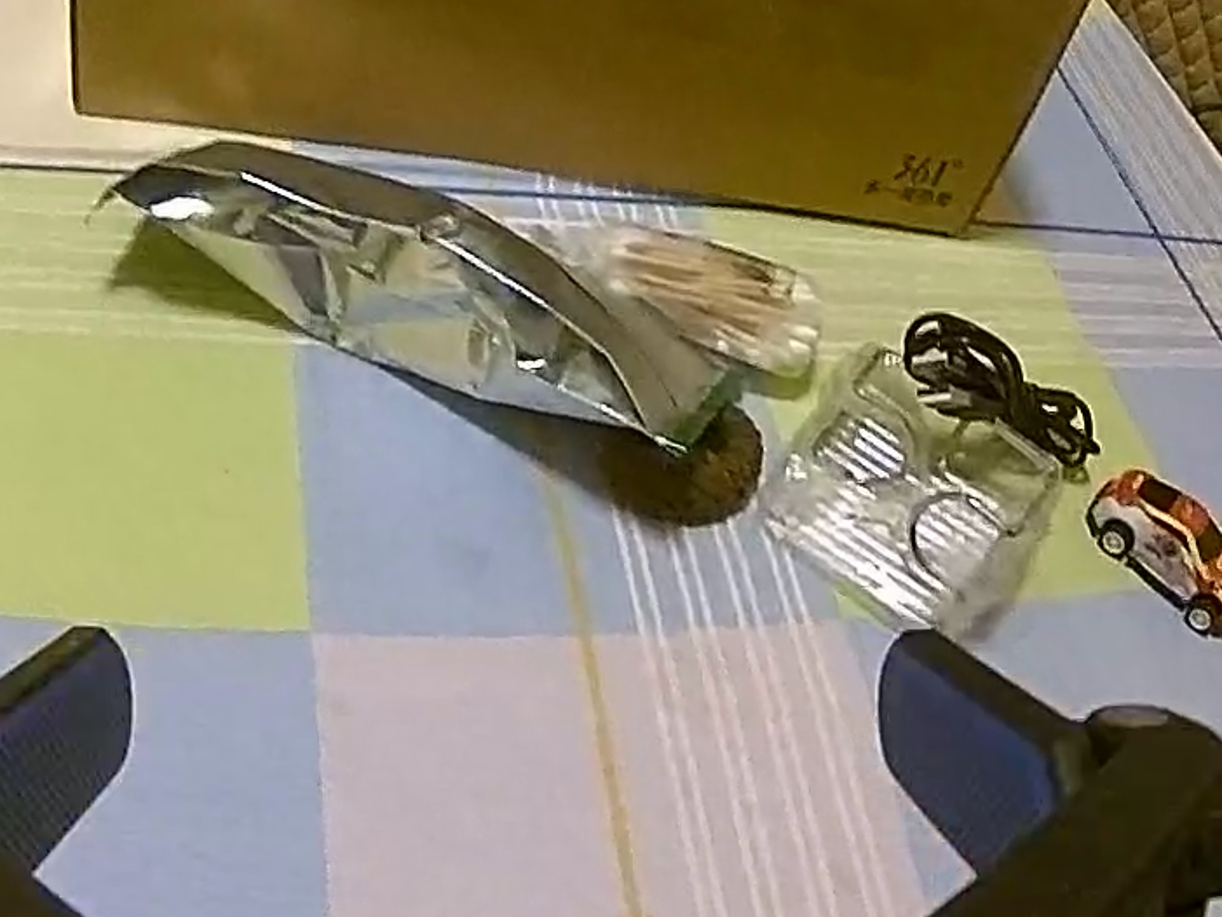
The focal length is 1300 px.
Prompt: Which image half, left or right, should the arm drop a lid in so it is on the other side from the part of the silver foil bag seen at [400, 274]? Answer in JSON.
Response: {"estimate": "right"}

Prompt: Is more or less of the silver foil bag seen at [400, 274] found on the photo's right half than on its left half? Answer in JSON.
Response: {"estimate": "less"}

